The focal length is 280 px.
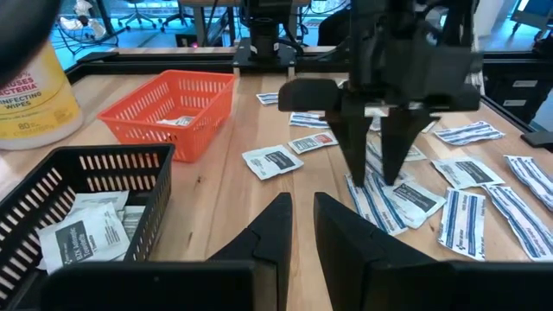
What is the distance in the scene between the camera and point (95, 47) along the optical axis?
10.209ft

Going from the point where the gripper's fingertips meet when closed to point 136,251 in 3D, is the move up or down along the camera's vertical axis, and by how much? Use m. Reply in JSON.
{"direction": "down", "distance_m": 0.044}

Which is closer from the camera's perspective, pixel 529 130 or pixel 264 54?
pixel 529 130

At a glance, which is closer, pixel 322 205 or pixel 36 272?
pixel 322 205

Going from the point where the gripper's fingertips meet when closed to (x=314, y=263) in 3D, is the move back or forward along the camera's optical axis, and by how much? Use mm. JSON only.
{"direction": "forward", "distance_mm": 113}

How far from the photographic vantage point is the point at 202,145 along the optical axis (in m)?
0.340

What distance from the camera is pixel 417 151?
0.345 meters

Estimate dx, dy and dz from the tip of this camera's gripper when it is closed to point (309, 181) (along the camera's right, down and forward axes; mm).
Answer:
(24, 6, 192)

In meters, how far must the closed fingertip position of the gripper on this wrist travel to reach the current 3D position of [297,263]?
0.131

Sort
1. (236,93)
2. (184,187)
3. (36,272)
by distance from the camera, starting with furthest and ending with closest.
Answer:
(236,93) > (184,187) > (36,272)

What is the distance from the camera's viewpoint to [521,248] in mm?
233

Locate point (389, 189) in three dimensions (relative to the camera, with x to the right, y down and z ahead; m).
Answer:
(0.115, 0.033, 0.289)

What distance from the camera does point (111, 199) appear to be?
0.871ft

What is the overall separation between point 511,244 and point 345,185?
148 mm

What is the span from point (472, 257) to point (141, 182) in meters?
0.302

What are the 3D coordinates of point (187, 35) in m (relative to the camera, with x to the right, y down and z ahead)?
(-0.760, -1.018, 2.316)

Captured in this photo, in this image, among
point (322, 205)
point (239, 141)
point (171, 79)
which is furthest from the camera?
point (171, 79)

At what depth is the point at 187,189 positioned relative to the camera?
0.293 m

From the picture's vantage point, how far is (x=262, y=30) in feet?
1.742

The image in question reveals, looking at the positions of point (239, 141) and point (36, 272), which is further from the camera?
point (239, 141)

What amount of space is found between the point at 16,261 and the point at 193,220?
0.128m

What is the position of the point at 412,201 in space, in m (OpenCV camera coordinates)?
(0.133, 0.043, 0.275)

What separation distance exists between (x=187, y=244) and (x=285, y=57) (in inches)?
17.19

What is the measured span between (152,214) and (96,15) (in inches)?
163.52

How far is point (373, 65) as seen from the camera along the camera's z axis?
224mm

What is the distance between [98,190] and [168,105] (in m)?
0.182

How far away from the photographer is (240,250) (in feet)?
0.204
